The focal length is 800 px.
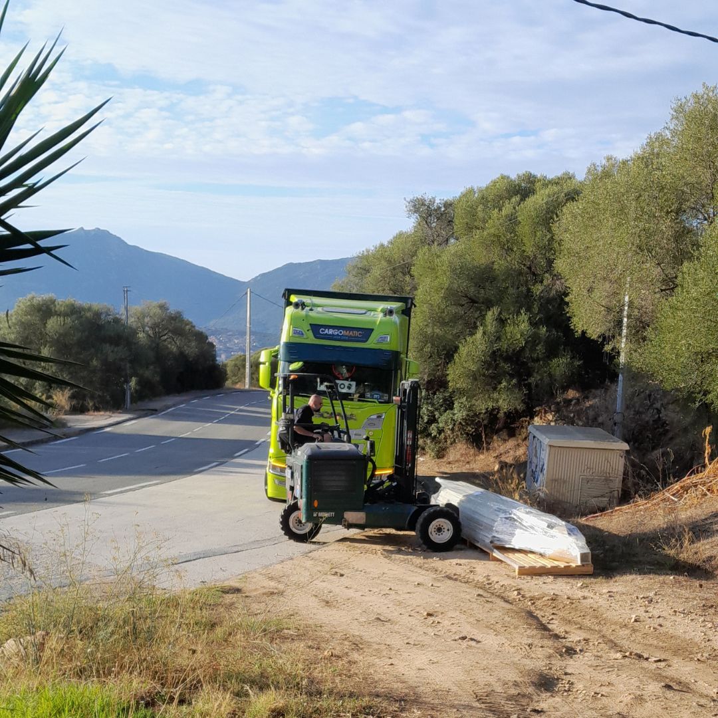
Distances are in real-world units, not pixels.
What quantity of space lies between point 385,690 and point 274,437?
7.93 m

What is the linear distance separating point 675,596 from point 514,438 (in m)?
16.8

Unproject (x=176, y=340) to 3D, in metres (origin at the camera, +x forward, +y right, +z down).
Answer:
(63.09, -14.43, -1.45)

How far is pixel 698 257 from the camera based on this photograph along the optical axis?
47.4 feet

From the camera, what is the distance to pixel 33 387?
4062 centimetres

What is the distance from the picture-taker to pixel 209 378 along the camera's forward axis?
65688 mm

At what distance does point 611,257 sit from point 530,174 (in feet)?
51.2

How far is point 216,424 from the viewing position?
37500 millimetres

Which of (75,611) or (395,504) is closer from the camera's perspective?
(75,611)

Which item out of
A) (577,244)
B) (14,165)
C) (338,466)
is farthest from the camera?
(577,244)

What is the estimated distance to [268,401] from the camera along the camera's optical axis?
5356 cm

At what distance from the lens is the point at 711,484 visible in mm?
12516

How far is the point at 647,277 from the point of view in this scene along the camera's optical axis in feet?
51.9

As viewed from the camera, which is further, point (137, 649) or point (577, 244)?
point (577, 244)

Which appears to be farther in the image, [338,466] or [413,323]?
[413,323]

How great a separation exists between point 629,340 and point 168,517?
10.4 m

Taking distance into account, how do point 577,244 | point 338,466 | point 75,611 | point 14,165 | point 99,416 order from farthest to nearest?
point 99,416 > point 577,244 > point 338,466 > point 75,611 > point 14,165

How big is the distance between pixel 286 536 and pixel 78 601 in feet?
18.3

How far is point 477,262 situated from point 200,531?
15.8m

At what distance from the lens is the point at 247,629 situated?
6.24m

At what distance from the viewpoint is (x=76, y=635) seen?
17.9 ft

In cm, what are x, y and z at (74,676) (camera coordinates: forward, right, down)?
(506, -180, 201)

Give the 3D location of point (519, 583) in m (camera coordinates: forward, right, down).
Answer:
(8.60, 1.73, 2.42)
